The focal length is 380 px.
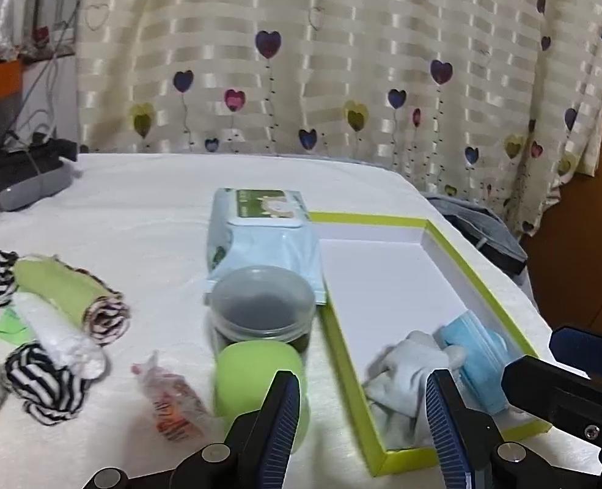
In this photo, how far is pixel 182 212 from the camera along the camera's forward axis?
0.452m

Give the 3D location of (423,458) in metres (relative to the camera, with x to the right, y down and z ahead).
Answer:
(0.069, 0.125, 0.187)

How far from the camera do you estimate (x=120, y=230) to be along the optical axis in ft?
1.322

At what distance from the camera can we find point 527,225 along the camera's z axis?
0.986m

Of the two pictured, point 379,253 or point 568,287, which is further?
point 568,287

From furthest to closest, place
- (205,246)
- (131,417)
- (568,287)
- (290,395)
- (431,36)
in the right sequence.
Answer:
(568,287) → (431,36) → (205,246) → (131,417) → (290,395)

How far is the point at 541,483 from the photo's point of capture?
0.174 ft

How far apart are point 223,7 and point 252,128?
0.288 meters

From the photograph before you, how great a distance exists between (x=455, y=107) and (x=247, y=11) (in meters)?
0.562

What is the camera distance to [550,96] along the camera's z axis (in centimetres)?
80.2

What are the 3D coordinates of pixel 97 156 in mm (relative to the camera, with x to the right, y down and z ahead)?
(-366, -162, 590)

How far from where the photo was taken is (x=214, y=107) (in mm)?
749

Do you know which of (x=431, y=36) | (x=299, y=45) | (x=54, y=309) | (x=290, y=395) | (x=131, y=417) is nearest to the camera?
(x=290, y=395)

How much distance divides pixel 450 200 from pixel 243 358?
0.774 metres

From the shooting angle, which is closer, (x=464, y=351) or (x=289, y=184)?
(x=464, y=351)

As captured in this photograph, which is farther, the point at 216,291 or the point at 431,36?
the point at 431,36

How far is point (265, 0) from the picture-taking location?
675 mm

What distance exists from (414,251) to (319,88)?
0.493 m

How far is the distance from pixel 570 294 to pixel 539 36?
0.762 m

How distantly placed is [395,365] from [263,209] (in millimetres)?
174

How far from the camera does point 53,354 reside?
196mm

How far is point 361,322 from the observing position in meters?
0.314

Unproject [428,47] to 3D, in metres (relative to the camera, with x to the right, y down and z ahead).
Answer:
(0.286, -0.488, 0.789)
